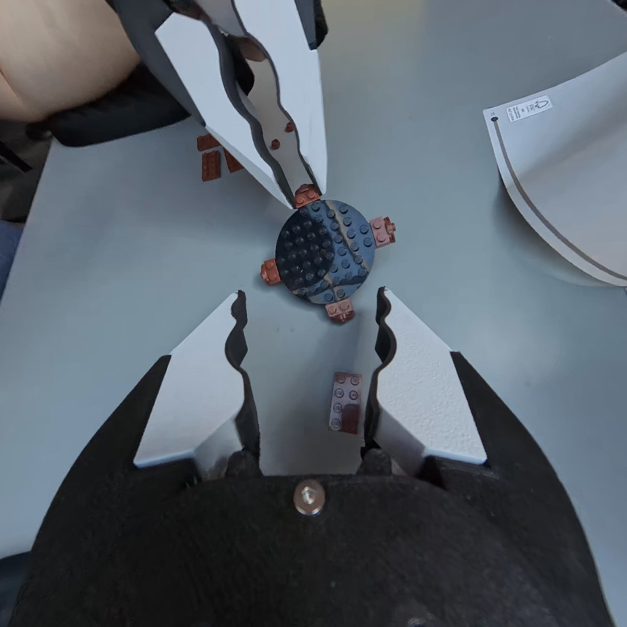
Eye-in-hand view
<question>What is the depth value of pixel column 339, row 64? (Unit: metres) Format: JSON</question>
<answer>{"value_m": 0.269}</answer>
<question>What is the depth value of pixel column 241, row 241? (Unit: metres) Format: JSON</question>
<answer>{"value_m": 0.206}</answer>
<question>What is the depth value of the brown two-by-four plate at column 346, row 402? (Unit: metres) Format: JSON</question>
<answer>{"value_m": 0.149}</answer>
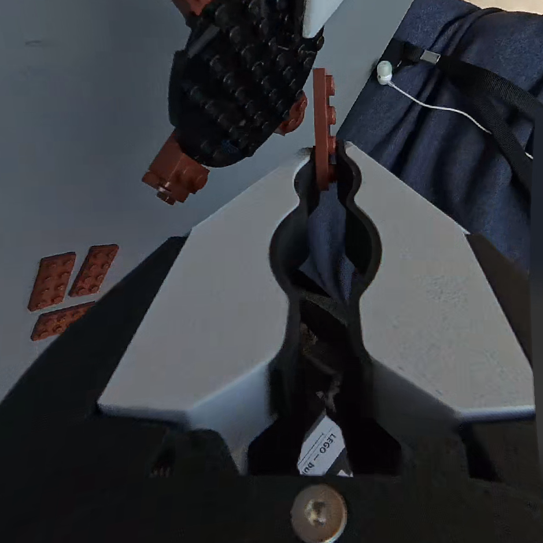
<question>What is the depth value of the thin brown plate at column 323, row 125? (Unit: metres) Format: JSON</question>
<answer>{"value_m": 0.125}</answer>
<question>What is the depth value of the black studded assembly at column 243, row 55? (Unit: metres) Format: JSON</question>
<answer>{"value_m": 0.106}</answer>
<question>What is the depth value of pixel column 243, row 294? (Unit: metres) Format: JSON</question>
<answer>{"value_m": 0.086}</answer>
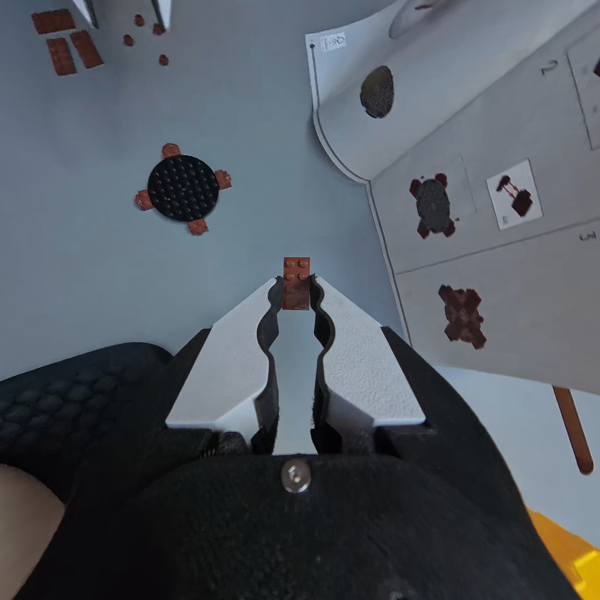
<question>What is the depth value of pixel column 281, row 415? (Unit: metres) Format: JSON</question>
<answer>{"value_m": 0.246}</answer>
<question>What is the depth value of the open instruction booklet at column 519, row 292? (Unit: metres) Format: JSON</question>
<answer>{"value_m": 0.172}</answer>
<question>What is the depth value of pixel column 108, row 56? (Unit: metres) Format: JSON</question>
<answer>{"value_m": 0.240}</answer>
